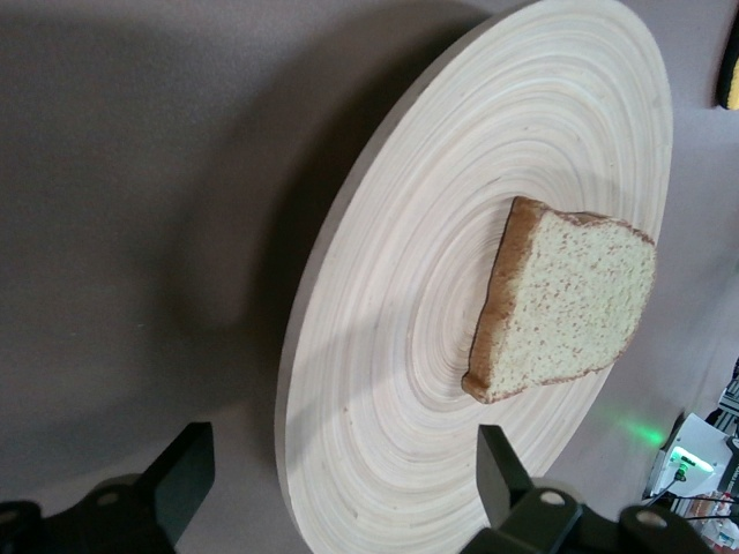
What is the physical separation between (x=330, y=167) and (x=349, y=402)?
0.10 metres

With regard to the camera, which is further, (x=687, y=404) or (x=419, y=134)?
(x=687, y=404)

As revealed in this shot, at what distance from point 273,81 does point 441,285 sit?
0.407 feet

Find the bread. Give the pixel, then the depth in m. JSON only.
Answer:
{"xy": [572, 307], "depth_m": 0.278}

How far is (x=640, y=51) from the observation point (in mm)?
218

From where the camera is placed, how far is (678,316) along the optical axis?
68.1cm

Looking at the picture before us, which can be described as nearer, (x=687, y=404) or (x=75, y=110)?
(x=75, y=110)

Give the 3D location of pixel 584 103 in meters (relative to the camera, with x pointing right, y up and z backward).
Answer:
(0.108, 0.091, -0.227)

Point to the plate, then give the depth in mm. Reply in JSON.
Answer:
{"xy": [405, 346], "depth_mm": 221}

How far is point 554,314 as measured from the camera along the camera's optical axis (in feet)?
0.89

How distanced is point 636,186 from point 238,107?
26.2 centimetres

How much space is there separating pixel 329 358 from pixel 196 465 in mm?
55

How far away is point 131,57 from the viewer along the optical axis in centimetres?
11.9

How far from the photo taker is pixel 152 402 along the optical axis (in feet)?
0.51

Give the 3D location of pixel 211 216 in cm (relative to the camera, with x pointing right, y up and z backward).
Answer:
(-5.4, 2.2, -14.8)

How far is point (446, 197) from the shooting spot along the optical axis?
19.6cm

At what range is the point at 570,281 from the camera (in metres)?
0.27

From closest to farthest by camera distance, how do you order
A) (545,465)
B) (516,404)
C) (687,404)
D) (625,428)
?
1. (516,404)
2. (545,465)
3. (625,428)
4. (687,404)

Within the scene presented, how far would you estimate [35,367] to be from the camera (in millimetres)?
127
